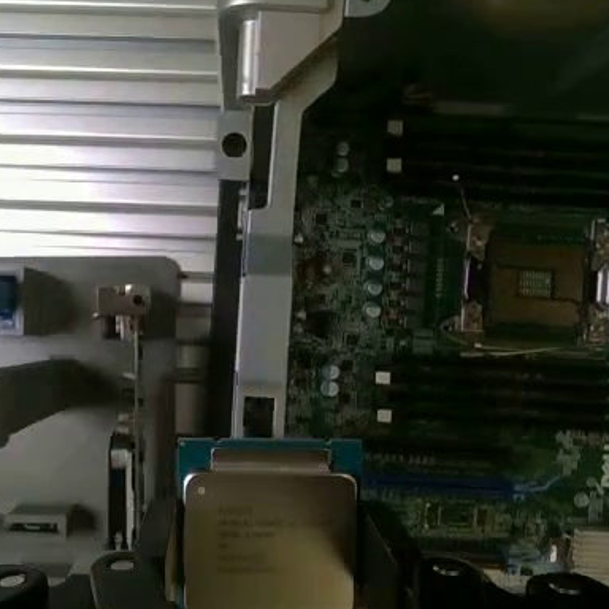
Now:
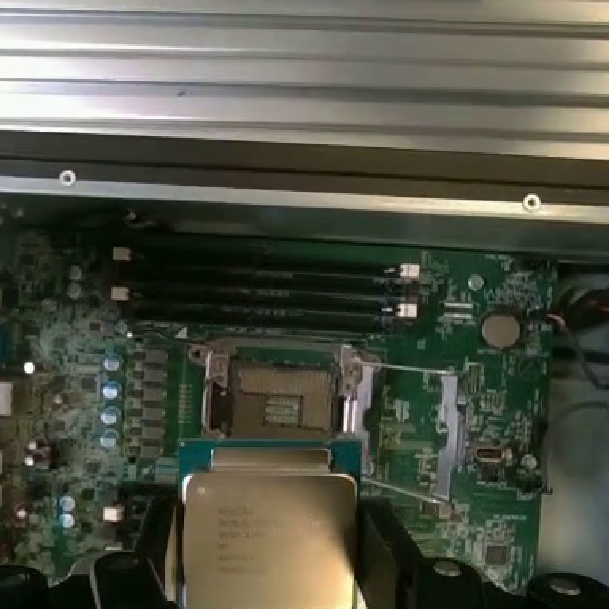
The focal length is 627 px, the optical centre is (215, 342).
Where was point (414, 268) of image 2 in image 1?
out of view
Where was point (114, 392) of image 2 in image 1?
[381, 263]
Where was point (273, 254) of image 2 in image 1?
[527, 134]
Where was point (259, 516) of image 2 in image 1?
moved
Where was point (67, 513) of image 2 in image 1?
[332, 381]
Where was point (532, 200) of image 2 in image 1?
out of view
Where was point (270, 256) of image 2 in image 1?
[524, 136]
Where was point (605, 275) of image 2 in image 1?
out of view
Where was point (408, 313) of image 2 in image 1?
out of view
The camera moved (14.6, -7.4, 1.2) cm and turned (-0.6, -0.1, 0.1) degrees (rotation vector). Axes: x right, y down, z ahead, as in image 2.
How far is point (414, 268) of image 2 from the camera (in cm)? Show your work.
Match in image 1: out of view, so can't triangulate
Depth: about 32.2 cm
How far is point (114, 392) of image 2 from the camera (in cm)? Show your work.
Match in image 1: (381, 263)
Lens distortion: small
With the camera's turn undone = (381, 263) rotated by (0.6, 0.1, -0.1) degrees = (382, 256)
Parallax in x = 382 - 114 = 268 px
Pixels from centre = 382 - 215 = 167 px
Depth = (focal length * move right - pixels from centre * move ahead) / parallax = (627 * 14.6 - 167 * 1.2) / 268 = (9154.2 - 200.4) / 268 = 8953.8 / 268 = 33.4 cm
